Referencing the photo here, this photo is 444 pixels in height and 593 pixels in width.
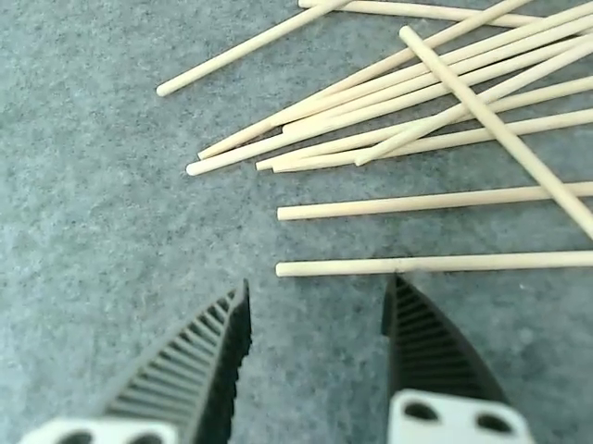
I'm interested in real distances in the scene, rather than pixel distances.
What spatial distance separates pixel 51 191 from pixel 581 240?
0.232 meters

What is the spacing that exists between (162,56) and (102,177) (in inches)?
2.99

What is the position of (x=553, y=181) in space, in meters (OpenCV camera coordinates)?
(0.098, -0.016, 0.159)

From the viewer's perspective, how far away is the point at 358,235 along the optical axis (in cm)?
17.1

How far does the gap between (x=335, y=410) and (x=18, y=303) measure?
0.144 m

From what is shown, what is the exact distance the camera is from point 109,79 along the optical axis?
22.8 centimetres

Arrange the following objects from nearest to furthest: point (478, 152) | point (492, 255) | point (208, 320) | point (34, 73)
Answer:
point (208, 320), point (492, 255), point (478, 152), point (34, 73)

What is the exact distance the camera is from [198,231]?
0.603 feet

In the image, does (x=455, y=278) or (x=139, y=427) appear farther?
(x=455, y=278)

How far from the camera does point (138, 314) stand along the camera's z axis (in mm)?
174

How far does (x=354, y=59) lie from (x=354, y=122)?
4.0 centimetres

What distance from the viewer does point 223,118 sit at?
20.6 centimetres

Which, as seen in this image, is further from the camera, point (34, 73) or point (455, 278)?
point (34, 73)

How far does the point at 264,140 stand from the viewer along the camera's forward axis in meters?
0.191

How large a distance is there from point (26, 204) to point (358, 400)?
17.9 cm

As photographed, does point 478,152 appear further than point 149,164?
No

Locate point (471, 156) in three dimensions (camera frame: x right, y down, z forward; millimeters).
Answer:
(75, -28, 177)

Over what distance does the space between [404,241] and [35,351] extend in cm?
15.9

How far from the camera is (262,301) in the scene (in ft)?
0.549

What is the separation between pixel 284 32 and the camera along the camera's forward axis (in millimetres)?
217

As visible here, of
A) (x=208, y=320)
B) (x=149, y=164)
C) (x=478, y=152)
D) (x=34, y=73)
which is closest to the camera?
(x=208, y=320)

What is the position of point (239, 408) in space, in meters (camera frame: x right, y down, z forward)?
(-0.020, 0.068, 0.154)

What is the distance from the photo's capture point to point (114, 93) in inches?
8.80
